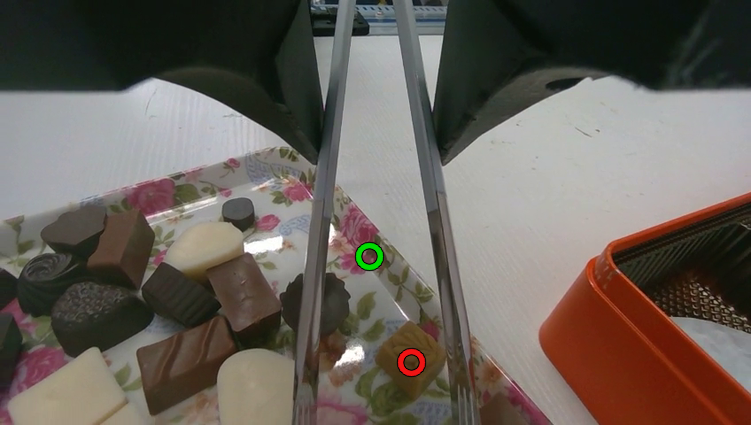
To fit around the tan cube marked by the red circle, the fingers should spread 2.4 cm.
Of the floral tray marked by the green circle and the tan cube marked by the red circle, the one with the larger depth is the floral tray.
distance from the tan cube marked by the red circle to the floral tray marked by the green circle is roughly 6.4 cm
